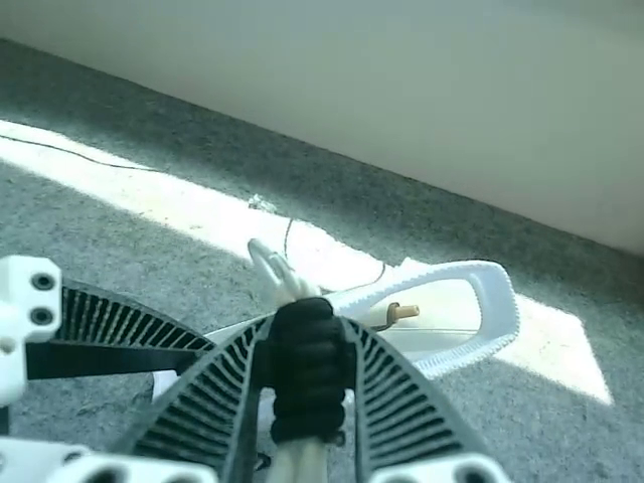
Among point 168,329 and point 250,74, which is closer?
point 168,329

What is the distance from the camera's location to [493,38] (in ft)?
1.34

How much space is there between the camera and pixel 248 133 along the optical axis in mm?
520

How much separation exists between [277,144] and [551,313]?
33.5 cm

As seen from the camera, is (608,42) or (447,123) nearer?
(608,42)

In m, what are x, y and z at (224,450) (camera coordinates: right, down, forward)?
(-0.019, 0.037, 0.081)

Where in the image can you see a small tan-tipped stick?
(394, 313)

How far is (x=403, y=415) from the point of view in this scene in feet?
0.28

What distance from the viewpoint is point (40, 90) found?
0.49m

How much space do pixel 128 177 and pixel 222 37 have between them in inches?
7.05

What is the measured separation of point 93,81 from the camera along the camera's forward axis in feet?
1.73

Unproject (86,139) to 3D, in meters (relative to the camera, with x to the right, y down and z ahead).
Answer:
(-0.247, -0.102, 0.454)

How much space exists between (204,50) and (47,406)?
0.38 m

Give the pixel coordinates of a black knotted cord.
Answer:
(303,382)

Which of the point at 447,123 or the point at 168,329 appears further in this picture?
the point at 447,123

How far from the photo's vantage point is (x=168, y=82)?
1.740 feet

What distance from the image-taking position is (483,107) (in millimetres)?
453

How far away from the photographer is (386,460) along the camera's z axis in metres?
0.07

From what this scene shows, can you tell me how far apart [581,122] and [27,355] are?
47.2cm
